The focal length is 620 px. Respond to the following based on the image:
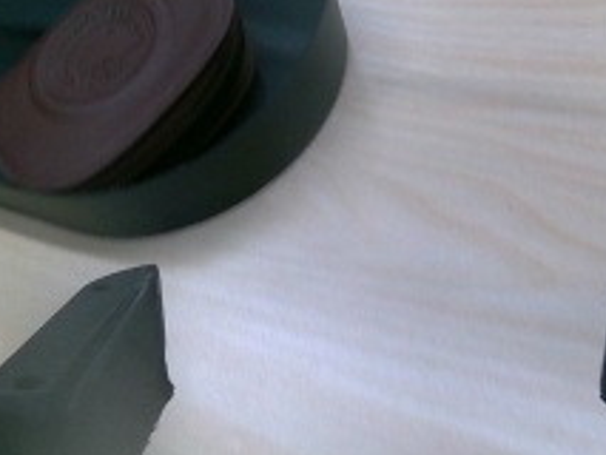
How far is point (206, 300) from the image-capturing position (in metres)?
0.20

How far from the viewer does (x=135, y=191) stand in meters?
0.20

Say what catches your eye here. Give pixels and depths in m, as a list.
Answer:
- brown wallet [109, 63]: 0.229 m

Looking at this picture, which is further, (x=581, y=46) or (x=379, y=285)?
(x=581, y=46)

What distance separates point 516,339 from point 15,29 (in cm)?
27.8

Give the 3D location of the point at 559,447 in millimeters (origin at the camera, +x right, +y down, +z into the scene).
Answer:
(66, 57, 153)

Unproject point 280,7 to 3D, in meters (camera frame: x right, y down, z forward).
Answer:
(-0.009, -0.092, 0.263)

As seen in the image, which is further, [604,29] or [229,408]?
[604,29]

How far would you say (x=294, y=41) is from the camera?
0.25 m

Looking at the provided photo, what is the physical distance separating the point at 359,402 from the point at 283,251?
2.29 inches

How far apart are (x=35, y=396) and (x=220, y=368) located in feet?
0.42

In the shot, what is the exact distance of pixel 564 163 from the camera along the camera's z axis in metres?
0.19

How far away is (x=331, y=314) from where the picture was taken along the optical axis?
0.19m

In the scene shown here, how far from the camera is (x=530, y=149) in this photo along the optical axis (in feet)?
0.66

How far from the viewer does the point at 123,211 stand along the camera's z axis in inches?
8.30

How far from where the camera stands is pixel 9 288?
0.761ft

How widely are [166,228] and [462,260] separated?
103 mm

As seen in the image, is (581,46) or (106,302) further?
(581,46)
